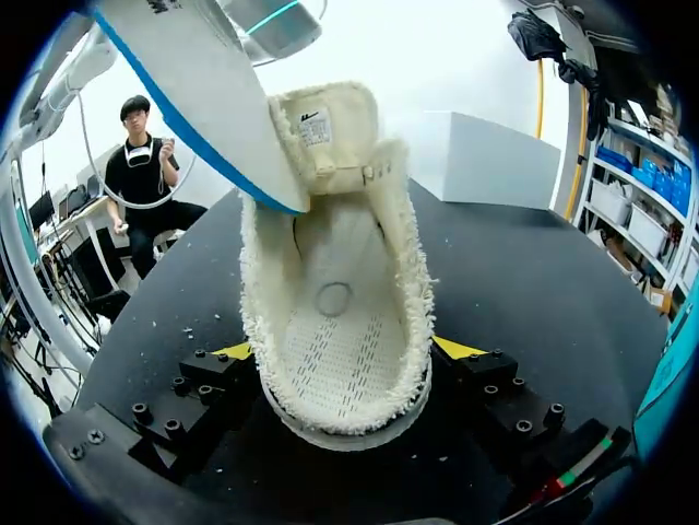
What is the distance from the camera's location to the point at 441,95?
3.644 feet

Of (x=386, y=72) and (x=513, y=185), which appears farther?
(x=386, y=72)

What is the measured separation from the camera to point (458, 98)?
111.3 centimetres

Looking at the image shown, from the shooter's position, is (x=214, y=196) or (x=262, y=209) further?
(x=214, y=196)

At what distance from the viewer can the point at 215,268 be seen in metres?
0.185

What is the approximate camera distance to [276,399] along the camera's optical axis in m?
0.065

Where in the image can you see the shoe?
(333, 329)

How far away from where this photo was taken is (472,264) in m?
0.193

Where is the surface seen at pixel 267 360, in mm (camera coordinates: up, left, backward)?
(-34, 28, -69)

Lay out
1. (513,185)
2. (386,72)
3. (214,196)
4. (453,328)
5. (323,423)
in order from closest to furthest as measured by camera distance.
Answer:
(323,423) → (453,328) → (513,185) → (386,72) → (214,196)

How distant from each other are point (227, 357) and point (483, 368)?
0.326ft

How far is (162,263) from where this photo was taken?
192 mm

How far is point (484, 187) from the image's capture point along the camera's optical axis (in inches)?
12.60

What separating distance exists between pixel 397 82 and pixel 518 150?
1.221m

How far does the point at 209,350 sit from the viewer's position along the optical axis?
11.4 cm

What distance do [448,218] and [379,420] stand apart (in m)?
0.266

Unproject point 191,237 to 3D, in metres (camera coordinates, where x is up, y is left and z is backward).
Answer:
(0.028, 0.198, -0.237)

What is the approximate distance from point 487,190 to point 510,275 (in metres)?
0.210
